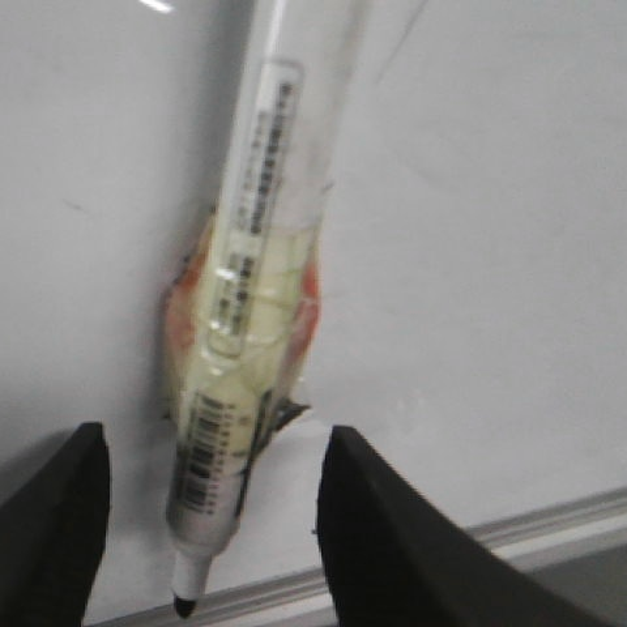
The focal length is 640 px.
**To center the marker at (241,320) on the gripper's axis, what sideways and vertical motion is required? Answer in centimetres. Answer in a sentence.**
The end effector points straight at the marker at (241,320) after shifting 0 centimetres to the right and 3 centimetres up.

